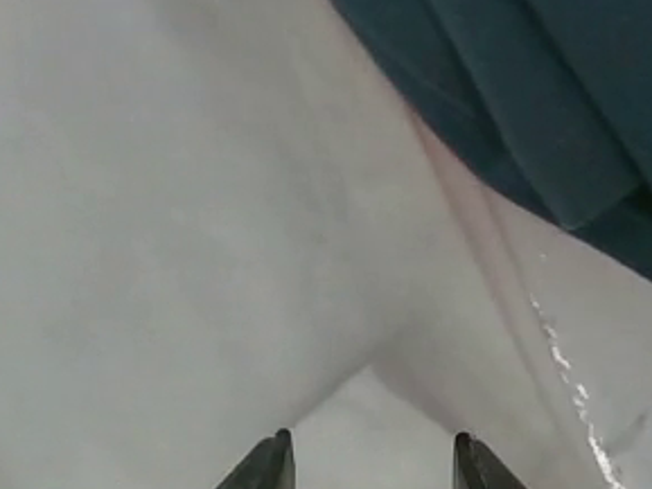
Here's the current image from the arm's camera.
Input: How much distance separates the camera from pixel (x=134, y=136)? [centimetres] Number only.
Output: 23
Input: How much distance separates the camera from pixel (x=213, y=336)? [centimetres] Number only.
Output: 23
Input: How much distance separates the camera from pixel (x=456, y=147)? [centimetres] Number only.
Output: 18
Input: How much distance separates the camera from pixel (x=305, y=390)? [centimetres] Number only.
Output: 22
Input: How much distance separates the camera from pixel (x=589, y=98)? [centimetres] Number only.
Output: 15
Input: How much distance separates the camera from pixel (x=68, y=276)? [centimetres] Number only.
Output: 23
